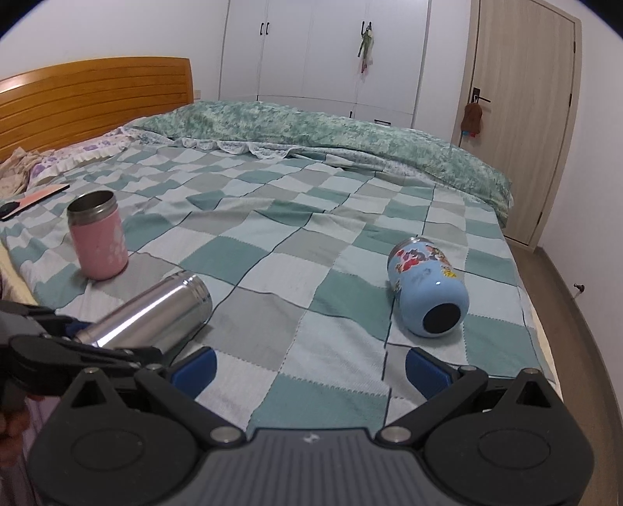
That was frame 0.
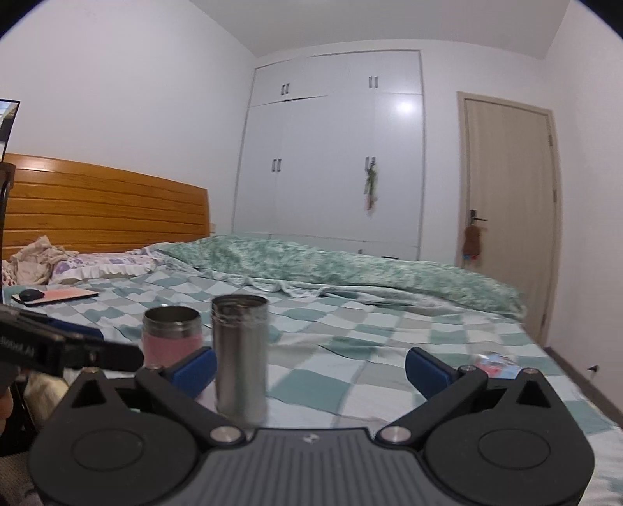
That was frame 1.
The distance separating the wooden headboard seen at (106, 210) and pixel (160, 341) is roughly 152.6 centimeters.
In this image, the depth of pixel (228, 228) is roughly 265.5 centimeters.
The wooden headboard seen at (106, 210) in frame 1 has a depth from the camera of 132.0 centimeters.
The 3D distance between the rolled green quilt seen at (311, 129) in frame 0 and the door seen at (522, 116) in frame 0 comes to 163.9 centimeters.
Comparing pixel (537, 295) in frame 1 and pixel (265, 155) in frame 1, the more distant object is pixel (265, 155) in frame 1.
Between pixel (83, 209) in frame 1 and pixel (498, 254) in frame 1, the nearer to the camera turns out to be pixel (83, 209) in frame 1.
